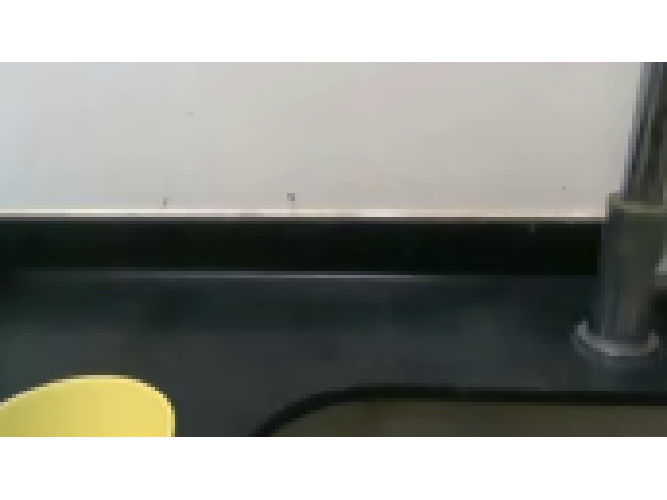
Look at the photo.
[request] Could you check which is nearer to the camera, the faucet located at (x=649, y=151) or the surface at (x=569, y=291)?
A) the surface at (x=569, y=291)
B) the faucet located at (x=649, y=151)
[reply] B
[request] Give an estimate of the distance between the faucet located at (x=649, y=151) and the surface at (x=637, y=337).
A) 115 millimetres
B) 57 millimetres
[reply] A
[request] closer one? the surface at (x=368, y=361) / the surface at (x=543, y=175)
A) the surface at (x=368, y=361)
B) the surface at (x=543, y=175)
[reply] A
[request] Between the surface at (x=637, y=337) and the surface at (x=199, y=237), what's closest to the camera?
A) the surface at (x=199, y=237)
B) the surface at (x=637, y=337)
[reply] B
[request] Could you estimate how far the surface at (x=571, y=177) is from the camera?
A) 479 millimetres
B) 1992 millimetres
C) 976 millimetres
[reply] A
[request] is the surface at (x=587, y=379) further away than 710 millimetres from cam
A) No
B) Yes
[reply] A
